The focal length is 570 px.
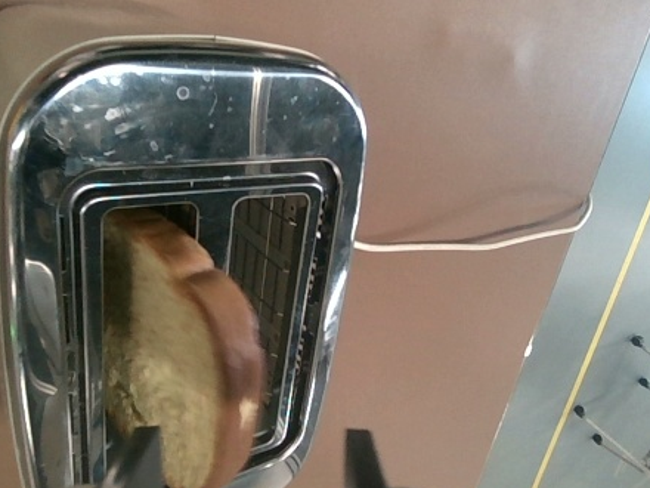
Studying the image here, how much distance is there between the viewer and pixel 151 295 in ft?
0.680

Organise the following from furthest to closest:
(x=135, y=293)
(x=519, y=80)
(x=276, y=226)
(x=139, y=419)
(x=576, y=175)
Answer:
(x=576, y=175) → (x=519, y=80) → (x=276, y=226) → (x=139, y=419) → (x=135, y=293)

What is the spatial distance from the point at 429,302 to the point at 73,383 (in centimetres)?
47.5

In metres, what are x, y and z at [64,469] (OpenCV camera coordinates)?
(-0.108, 0.093, 0.228)

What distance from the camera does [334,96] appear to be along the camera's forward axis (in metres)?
0.233

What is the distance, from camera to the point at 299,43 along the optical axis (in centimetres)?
42.0

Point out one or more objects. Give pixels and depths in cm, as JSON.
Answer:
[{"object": "bread", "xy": [180, 368], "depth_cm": 20.6}]

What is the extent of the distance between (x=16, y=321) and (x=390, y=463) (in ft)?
2.055

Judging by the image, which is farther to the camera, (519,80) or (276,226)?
(519,80)

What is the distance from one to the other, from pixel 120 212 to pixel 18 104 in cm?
5.7

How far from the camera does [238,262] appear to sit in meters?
0.297

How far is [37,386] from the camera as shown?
0.208 m

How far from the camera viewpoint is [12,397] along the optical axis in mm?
208

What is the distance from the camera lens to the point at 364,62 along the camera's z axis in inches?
18.12

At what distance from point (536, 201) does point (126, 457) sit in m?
0.630

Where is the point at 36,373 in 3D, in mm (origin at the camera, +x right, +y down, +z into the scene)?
(-107, 48, 205)

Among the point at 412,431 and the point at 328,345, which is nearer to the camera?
the point at 328,345

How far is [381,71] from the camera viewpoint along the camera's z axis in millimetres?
474
